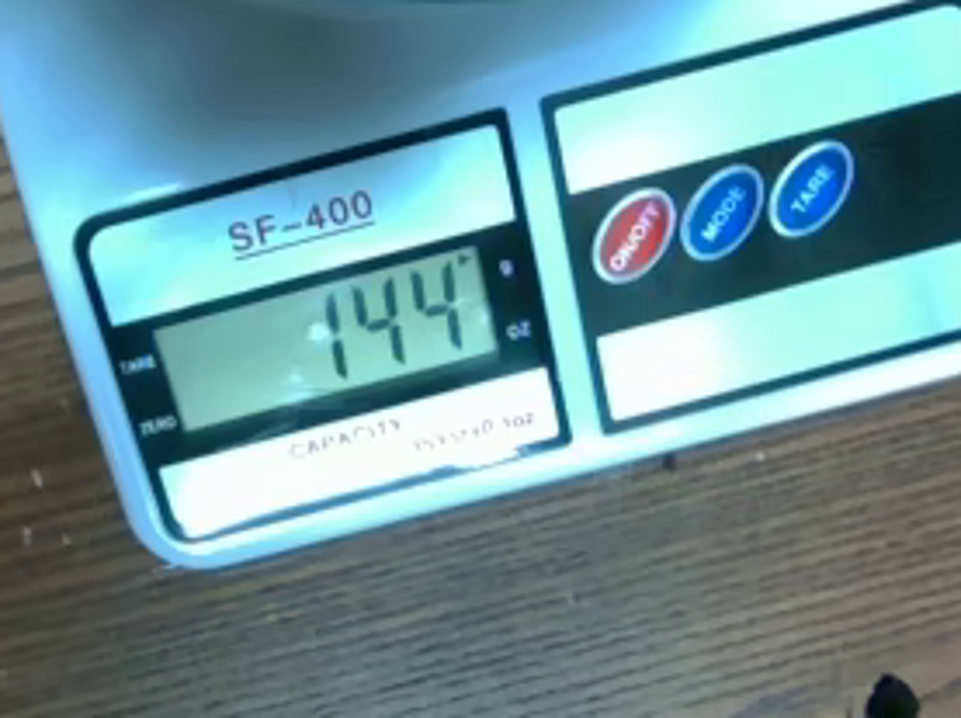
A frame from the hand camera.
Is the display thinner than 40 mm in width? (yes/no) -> Yes
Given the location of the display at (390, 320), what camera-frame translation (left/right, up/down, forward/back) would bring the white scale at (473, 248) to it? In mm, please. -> 13 mm to the left / 11 mm down / 3 mm forward
